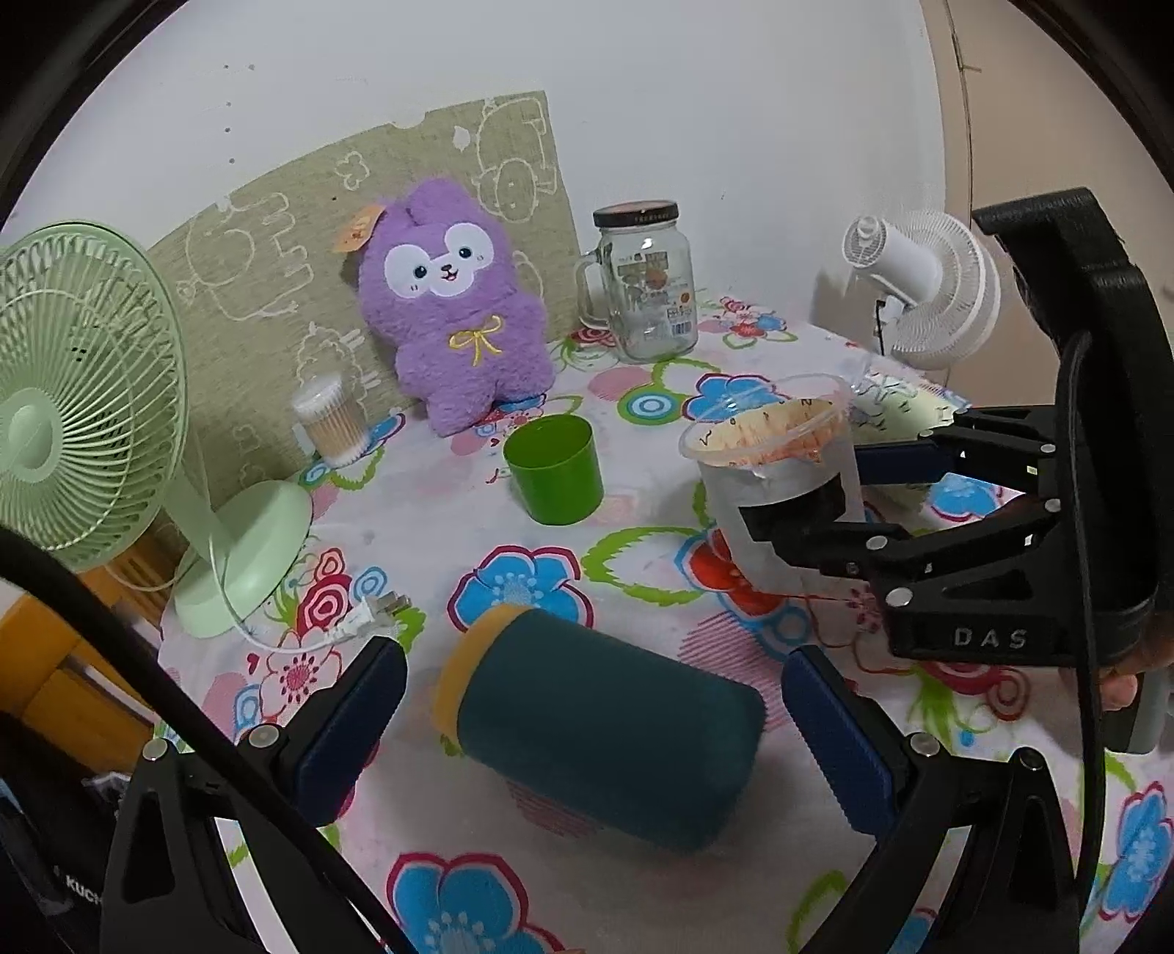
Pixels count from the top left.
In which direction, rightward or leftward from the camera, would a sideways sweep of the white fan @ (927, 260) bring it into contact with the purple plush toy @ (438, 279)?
Leftward.
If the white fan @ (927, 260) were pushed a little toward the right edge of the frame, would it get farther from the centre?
Yes.
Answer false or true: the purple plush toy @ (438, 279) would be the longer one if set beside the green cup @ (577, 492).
True.
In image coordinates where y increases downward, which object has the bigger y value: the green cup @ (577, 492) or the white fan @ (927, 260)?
The green cup.
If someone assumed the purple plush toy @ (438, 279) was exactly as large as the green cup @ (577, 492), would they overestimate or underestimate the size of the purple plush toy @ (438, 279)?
Underestimate.
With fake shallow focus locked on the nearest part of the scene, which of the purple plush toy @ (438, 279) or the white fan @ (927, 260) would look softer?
The white fan.
